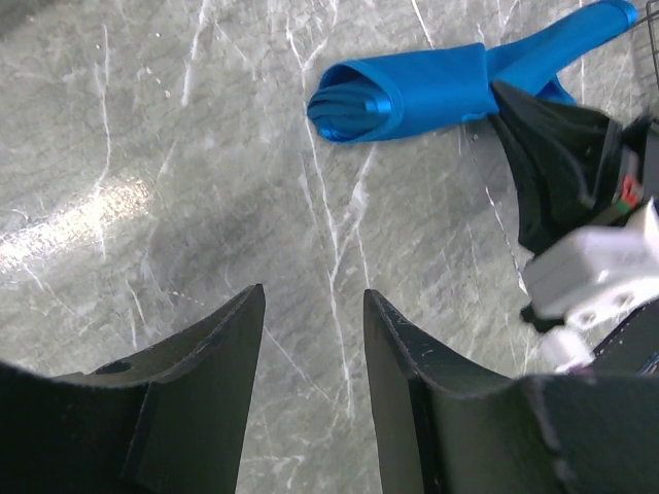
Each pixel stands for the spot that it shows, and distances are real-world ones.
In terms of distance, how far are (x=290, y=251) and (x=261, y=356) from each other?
74mm

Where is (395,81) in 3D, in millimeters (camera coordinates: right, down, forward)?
(39, -95, 228)

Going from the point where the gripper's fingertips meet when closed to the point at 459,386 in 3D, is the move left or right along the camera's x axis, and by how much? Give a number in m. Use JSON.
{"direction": "right", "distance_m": 0.027}

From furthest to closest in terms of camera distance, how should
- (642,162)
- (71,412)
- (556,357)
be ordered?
(642,162) > (556,357) > (71,412)

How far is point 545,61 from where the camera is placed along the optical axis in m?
0.28

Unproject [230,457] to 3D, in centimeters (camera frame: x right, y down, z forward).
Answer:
(-2.6, 5.4, 10.5)

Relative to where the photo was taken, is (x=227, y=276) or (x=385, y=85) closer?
(x=385, y=85)

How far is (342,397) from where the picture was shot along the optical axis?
11.75 inches

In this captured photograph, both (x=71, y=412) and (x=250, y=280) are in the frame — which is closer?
(x=71, y=412)

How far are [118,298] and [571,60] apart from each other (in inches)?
13.49

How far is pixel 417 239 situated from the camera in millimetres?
318

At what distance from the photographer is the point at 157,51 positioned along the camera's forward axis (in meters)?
0.24

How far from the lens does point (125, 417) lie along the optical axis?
0.170ft

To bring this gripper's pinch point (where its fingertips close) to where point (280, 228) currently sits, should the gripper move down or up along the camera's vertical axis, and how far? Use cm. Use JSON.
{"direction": "up", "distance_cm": 3.2}

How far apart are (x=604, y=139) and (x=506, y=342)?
0.20 m

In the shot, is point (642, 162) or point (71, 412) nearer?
point (71, 412)

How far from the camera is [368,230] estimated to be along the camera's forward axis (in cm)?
30.0

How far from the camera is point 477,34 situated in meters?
0.33

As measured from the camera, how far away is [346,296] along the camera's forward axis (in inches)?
11.63

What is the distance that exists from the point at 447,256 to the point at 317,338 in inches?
5.00

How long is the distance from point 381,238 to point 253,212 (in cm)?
9.9

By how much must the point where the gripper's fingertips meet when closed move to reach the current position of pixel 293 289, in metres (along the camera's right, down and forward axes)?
(-0.018, 0.010, 0.130)

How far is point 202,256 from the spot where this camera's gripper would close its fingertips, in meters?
0.13

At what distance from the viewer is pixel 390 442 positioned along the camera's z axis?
85 mm

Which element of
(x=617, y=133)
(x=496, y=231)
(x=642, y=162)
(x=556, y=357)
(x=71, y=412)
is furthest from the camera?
(x=496, y=231)

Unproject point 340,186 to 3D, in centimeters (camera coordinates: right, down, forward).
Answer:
(0.9, -4.5, 28.9)
